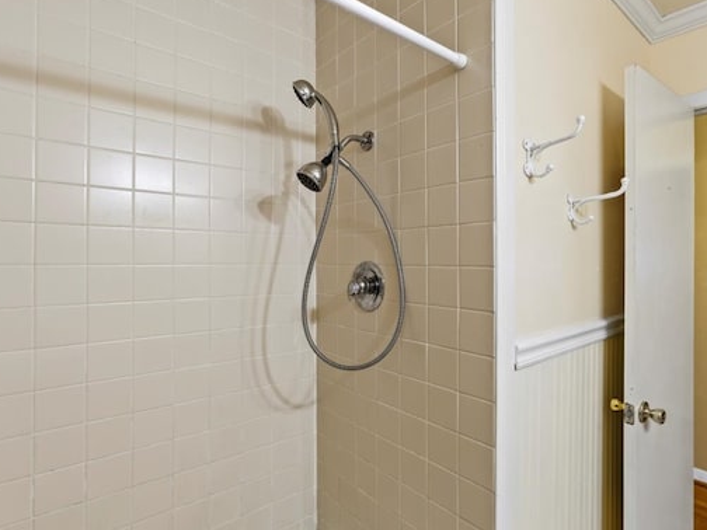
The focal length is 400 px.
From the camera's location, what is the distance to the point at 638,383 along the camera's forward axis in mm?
1167

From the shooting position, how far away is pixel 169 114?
3.78 ft

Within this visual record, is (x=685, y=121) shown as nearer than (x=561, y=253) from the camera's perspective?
No

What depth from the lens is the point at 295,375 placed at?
1404mm

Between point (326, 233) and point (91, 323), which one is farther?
point (326, 233)

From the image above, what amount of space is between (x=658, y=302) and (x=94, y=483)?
68.3 inches

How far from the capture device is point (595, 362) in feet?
4.11

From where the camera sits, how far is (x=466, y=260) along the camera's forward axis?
0.91 meters

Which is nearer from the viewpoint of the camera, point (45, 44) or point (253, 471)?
point (45, 44)

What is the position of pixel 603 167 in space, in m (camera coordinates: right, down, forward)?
(0.86, -0.34, 1.31)

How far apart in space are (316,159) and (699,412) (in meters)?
2.78

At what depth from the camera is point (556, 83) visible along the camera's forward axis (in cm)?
109

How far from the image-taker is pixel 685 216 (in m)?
1.44

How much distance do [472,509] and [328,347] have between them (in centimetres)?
66

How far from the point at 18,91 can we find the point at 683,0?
2174mm

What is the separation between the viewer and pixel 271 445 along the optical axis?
135 centimetres

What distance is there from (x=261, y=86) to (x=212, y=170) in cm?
33

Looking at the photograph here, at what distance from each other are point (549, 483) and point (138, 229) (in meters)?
1.28

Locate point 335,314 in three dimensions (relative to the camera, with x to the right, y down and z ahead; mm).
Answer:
(-54, 166, 1349)

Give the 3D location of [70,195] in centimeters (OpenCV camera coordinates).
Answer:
(-69, -17, 103)

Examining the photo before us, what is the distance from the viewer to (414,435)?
3.46 ft
